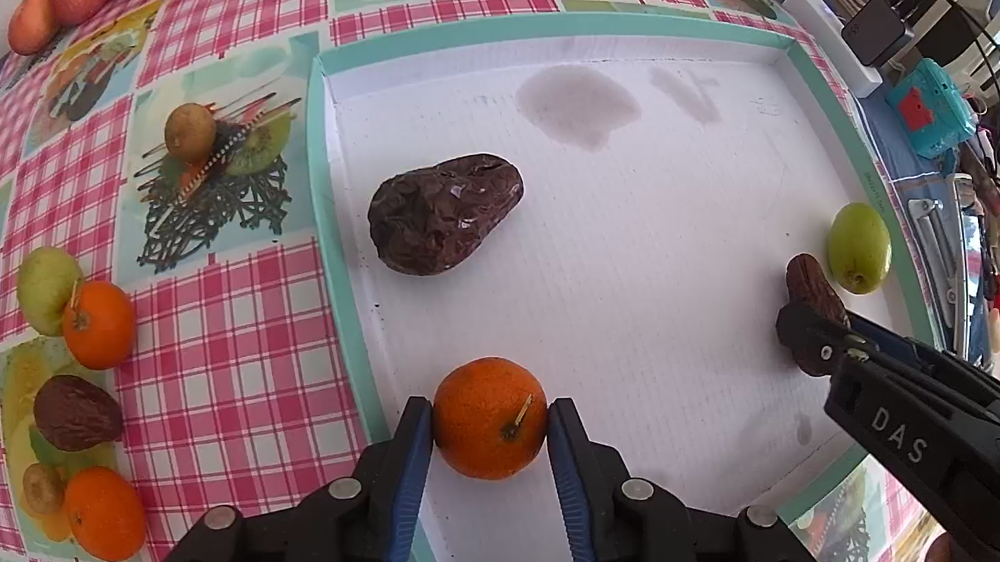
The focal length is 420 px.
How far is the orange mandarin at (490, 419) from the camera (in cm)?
12.0
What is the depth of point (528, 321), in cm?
14.6
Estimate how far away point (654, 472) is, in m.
0.137
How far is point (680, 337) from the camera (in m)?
0.151
